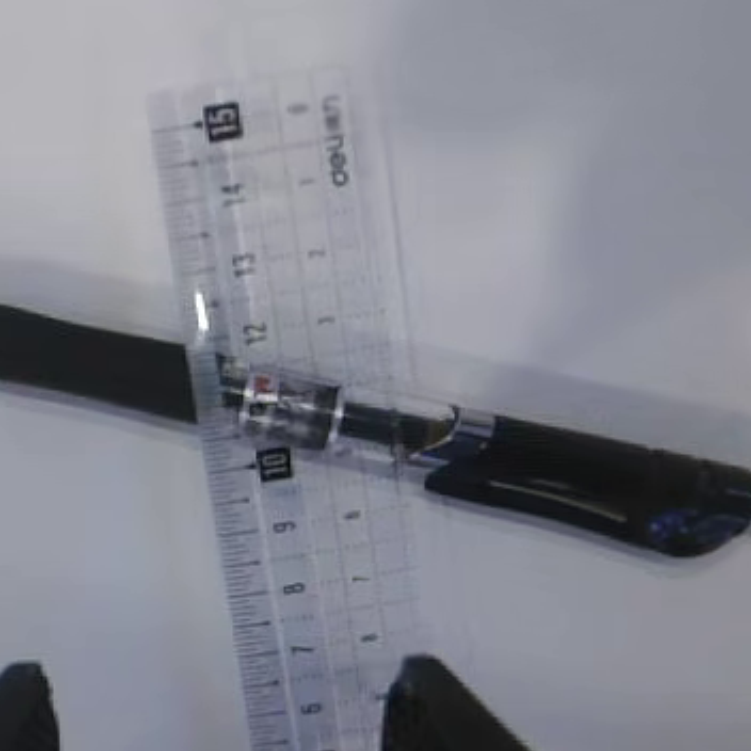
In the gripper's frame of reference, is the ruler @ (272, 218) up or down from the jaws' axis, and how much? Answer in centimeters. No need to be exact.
4 centimeters up
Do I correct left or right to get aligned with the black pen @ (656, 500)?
right
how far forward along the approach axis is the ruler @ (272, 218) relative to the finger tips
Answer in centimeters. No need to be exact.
6 centimeters
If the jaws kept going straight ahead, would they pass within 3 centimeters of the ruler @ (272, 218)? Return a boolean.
false
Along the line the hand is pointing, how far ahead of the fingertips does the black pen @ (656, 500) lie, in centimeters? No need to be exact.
4 centimeters
